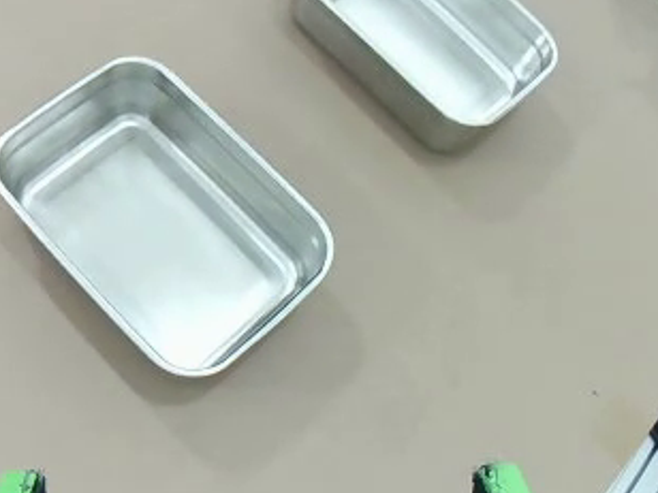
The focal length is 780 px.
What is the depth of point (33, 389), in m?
0.435
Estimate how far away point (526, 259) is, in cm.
51.1
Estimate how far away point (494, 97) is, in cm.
55.4
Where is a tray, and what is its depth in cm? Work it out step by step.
Pixel: (197, 248)
Endpoints: (50, 102), (273, 325)
Apparent span = √((273 − 50)² + (325 − 102)²) = 315 px
True span ≈ 18.9 cm
Depth = focal length × true span / apparent span = 780 × 18.9 / 315 = 46.8 cm
